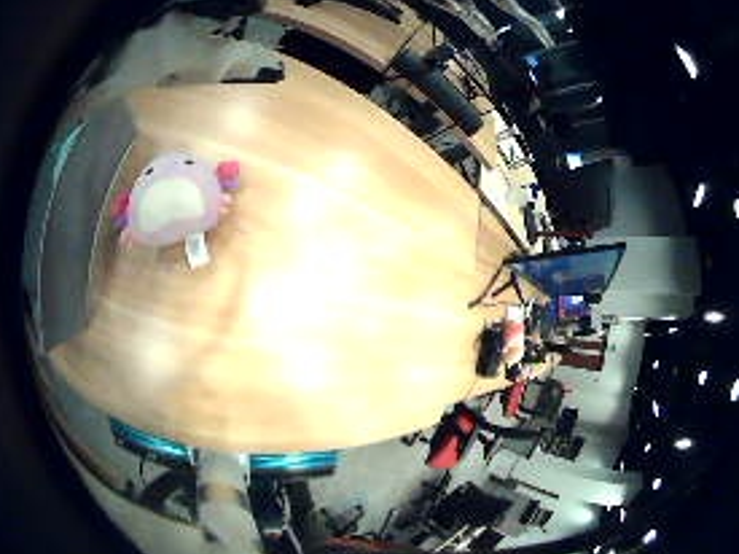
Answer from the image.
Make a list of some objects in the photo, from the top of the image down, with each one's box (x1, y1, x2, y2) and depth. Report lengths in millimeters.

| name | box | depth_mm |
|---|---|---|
| red chair | [503, 379, 529, 417] | 1760 |
| red chair | [425, 406, 478, 471] | 960 |

